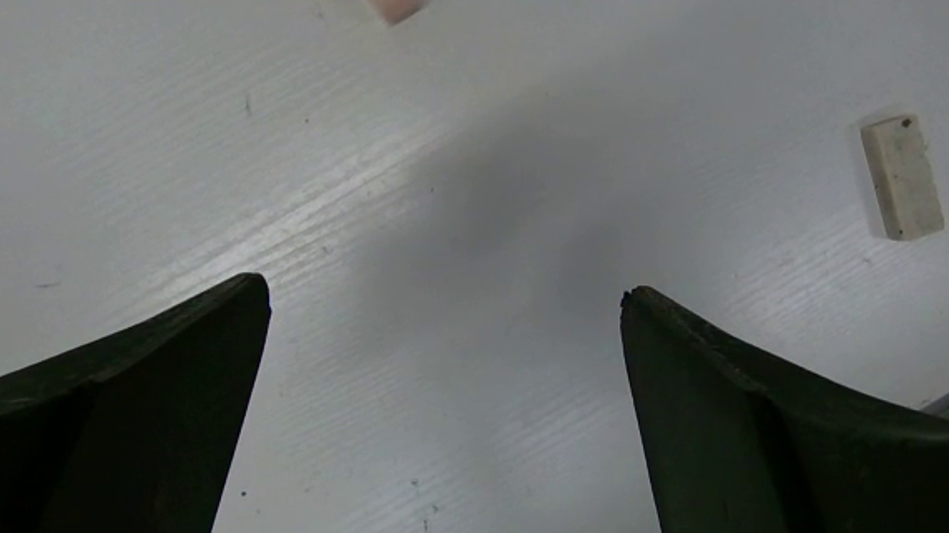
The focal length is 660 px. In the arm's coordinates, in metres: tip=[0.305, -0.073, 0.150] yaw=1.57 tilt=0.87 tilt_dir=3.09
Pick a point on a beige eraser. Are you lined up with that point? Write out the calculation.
Beige eraser: pixel (896, 158)
Going straight down, the gripper lands at: (438, 257)
Gap right in the picture ≈ 0.203 m
Gap up in the picture ≈ 0.044 m
Picture right, in the arm's axes = (cos(yaw), sin(yaw)) = (cos(1.57), sin(1.57)) = (0.001, 1.000)
Picture up, in the arm's axes = (-sin(yaw), cos(yaw)) = (-1.000, 0.001)
Move = gap right * picture right + gap up * picture up = 0.203 * (0.001, 1.000) + 0.044 * (-1.000, 0.001) = (-0.044, 0.203) m
Target = tip + move = (0.305, -0.073) + (-0.044, 0.203) = (0.261, 0.130) m
Distance to move = sqrt((-0.044)^2 + 0.203^2) = 0.208 m
Lined up (within 0.02 m)? 0.208 >= 0.02, so no
